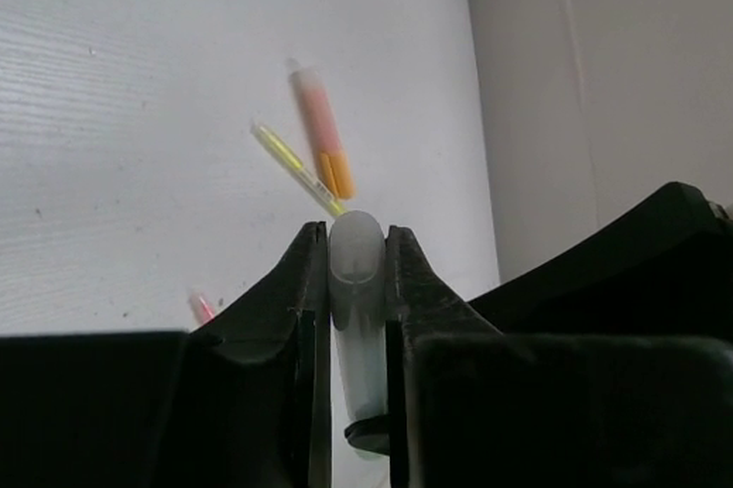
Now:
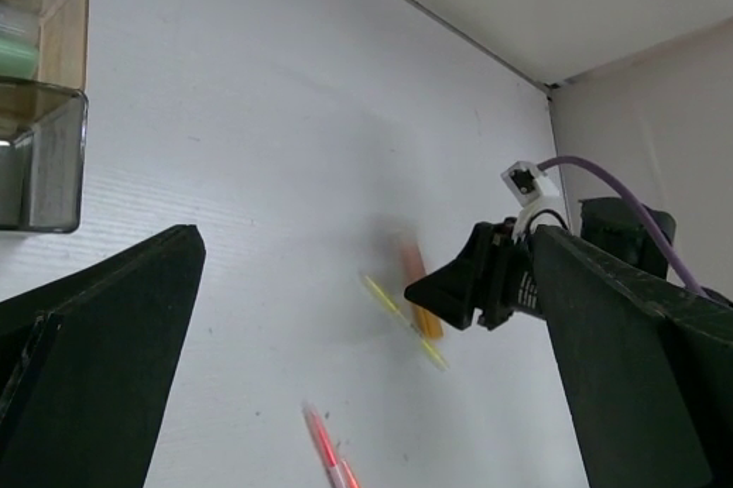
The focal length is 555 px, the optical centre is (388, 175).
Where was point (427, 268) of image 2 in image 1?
[333, 115]
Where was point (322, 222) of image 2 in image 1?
[198, 54]
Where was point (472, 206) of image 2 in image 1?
[380, 41]
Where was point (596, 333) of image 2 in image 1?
on the gripper
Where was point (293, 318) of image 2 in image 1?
[165, 185]
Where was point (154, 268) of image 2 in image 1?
on the gripper
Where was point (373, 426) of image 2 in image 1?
hidden
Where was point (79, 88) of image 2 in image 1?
out of view
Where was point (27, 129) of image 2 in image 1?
out of view
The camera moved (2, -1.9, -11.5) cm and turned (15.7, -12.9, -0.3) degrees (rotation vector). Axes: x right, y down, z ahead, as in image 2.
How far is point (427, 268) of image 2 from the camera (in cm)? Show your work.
Match in image 1: (333, 115)
Lens distortion: small
Corrected for the turn = (333, 115) rotated by (-15.7, 12.9, 0.3) degrees = (459, 269)
Parallax in x = 459 − 427 = 32 px
Pixels from centre = 459 − 388 = 71 px
Depth = (focal length × move right − pixels from centre × move ahead) / parallax = (555 × 2 − 71 × (-11.5)) / 32 = (1110 − (-816.5)) / 32 = 1926.5 / 32 = 60.2 cm
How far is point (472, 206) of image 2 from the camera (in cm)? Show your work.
Match in image 1: (380, 41)
Lens distortion: small
Corrected for the turn = (380, 41) rotated by (-15.7, 12.9, 0.3) degrees = (506, 195)
Parallax in x = 506 − 472 = 34 px
Pixels from centre = 506 − 388 = 118 px
Depth = (focal length × move right − pixels from centre × move ahead) / parallax = (555 × 2 − 118 × (-11.5)) / 34 = (1110 − (-1357)) / 34 = 2467 / 34 = 72.6 cm
